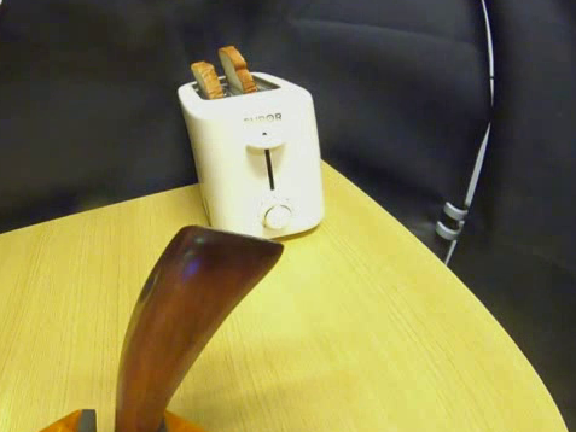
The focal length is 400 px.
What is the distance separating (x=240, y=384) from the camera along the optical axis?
0.229 m

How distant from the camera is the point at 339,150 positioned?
1.758 ft

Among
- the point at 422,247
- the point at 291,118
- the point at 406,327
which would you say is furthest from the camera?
the point at 422,247

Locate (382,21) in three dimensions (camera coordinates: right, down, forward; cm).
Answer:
(15.6, -27.8, 44.1)

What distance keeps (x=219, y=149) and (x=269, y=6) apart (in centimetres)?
25.7

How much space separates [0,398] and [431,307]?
34.6 cm

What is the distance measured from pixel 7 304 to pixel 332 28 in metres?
0.533

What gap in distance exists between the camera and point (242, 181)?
330mm

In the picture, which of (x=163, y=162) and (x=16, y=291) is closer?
(x=16, y=291)

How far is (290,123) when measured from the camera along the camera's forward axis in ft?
1.042

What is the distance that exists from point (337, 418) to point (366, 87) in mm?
432

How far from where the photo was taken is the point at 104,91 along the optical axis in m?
0.389

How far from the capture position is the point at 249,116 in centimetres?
30.8

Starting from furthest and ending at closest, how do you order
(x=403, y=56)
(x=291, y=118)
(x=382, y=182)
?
(x=382, y=182), (x=403, y=56), (x=291, y=118)

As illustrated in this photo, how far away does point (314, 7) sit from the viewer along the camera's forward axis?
1.409ft

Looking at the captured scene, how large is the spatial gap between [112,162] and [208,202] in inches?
7.22

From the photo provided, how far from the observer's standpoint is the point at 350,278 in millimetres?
323

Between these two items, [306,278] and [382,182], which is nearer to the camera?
[306,278]

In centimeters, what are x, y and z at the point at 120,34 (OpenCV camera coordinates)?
(-15.7, -23.3, 35.6)

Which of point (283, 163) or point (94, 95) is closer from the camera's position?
point (283, 163)

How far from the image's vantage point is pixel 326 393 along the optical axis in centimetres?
22.4

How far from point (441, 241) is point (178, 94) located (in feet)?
1.433

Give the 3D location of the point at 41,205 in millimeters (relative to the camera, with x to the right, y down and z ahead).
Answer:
(-324, -22, 438)
